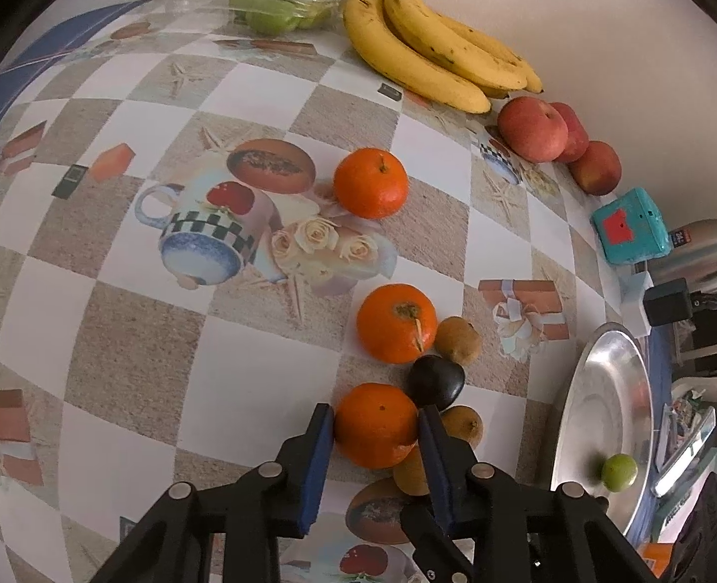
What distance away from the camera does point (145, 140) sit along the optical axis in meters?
0.137

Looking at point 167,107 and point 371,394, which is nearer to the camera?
point 371,394

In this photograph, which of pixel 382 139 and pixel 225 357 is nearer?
pixel 225 357

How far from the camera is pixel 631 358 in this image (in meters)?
0.210

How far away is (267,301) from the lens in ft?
0.451

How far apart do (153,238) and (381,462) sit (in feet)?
0.484

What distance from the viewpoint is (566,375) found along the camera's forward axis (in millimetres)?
194

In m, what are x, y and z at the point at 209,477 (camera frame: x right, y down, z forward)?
(-0.066, 0.078, 0.103)

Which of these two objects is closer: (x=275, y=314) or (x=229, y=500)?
(x=229, y=500)

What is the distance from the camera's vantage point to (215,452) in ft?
0.355

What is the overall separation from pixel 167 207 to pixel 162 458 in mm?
121

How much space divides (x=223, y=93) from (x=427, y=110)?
0.159m

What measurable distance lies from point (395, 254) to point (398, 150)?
80 mm

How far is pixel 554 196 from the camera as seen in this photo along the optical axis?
0.859 ft

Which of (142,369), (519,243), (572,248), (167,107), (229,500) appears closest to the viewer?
(229,500)

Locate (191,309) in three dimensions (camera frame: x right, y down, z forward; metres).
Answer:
(-0.075, 0.006, 0.124)

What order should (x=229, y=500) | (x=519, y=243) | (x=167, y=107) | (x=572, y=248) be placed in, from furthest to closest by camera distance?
(x=572, y=248) → (x=519, y=243) → (x=167, y=107) → (x=229, y=500)

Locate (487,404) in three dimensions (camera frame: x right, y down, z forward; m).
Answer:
(0.076, 0.066, 0.161)

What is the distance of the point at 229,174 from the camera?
150 mm

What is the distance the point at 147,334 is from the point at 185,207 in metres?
0.066

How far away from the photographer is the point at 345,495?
0.120m

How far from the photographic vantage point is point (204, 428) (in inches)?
4.33

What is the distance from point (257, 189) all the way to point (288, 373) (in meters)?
0.097
